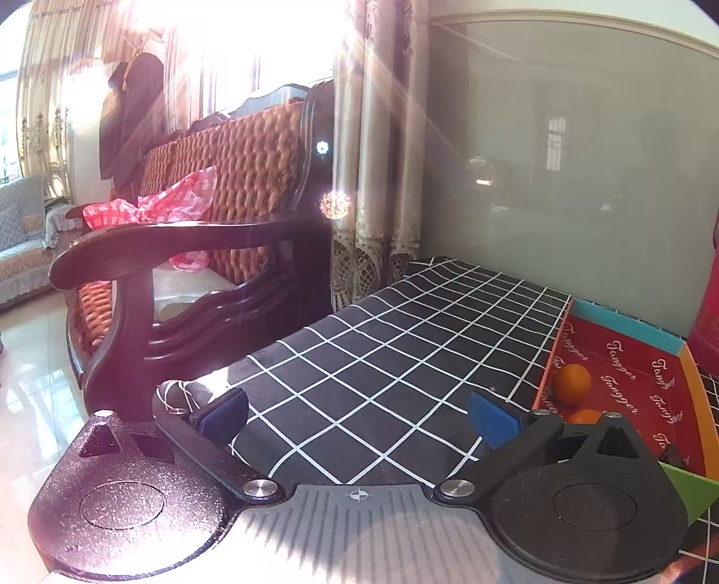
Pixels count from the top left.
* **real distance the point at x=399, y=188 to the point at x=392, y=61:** 26 centimetres
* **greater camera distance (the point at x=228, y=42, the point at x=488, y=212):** the point at x=228, y=42
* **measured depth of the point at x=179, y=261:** 85 centimetres
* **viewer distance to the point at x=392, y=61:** 50 centimetres
